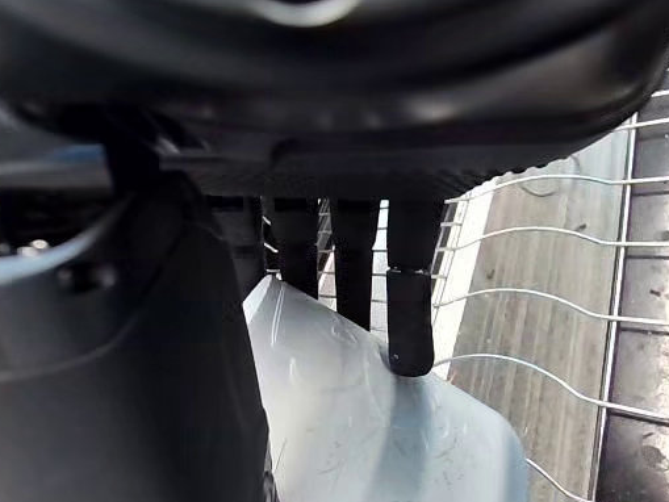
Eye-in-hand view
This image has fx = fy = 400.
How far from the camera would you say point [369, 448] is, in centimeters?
11.0 cm

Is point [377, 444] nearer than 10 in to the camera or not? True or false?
true

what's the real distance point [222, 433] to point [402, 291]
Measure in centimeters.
7.1 cm

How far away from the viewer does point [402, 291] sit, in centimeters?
11.9 cm

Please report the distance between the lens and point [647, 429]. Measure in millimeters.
152 mm

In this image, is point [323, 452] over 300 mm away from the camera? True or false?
false

